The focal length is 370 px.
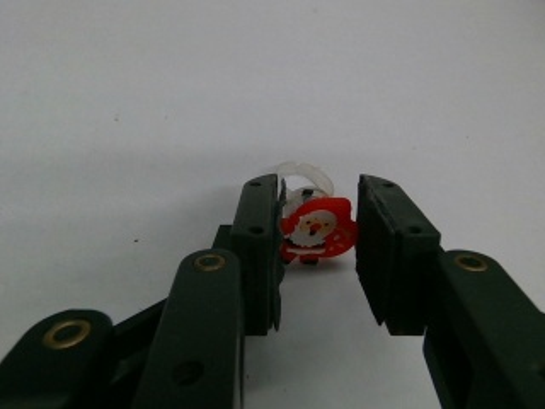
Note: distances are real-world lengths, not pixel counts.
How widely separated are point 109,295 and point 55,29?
0.310 feet

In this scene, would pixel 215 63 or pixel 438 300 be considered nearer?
pixel 438 300

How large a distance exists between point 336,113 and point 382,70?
3.8 centimetres

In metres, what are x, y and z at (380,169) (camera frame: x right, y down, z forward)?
(0.041, -0.013, 0.136)

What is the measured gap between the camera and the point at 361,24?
172 mm

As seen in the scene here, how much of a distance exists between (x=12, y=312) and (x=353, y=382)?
8.7cm

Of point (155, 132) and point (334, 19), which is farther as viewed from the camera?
point (334, 19)

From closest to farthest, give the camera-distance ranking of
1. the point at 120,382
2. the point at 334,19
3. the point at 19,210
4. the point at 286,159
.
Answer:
1. the point at 120,382
2. the point at 19,210
3. the point at 286,159
4. the point at 334,19

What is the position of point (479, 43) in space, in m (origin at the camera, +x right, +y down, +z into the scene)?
(0.111, -0.086, 0.191)

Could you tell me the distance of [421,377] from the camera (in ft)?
0.343

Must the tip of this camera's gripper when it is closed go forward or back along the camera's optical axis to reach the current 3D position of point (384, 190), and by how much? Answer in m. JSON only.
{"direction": "back", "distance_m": 0.020}

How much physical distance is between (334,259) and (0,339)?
0.087 meters

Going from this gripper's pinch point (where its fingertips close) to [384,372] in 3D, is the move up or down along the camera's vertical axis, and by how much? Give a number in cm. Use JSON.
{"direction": "down", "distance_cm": 4.1}

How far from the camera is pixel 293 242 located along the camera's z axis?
94mm

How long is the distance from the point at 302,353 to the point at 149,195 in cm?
6.3

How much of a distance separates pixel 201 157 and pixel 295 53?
0.065 m

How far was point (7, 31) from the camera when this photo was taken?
12.3 cm

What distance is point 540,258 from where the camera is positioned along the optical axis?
0.136 meters

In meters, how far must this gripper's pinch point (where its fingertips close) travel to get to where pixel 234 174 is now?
0.034

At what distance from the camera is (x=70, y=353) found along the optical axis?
5.5 centimetres

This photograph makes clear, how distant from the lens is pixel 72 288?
0.311ft

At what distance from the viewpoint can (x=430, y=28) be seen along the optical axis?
0.185 meters

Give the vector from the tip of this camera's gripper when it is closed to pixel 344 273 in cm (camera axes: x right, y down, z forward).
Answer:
(0.6, 1.5, 0.2)

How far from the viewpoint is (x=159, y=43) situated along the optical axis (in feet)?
0.447

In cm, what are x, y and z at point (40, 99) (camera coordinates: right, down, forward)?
(-7.1, -3.2, 11.6)

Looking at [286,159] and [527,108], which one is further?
[527,108]

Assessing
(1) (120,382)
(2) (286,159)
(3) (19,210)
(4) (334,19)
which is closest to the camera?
(1) (120,382)
